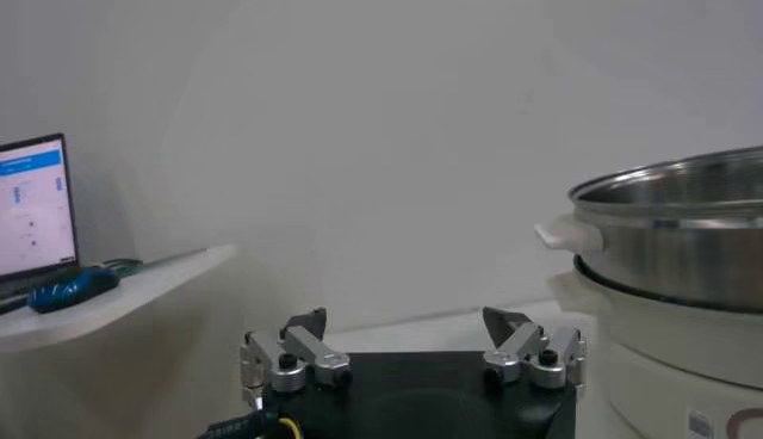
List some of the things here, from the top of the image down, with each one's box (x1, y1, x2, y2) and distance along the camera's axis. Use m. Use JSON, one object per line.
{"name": "laptop", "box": [0, 134, 80, 299], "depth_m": 0.685}
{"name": "stainless steel steamer pot", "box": [535, 147, 763, 313], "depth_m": 0.256}
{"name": "blue computer mouse", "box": [27, 267, 119, 314], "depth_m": 0.429}
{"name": "white electric cooker", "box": [550, 271, 763, 439], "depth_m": 0.293}

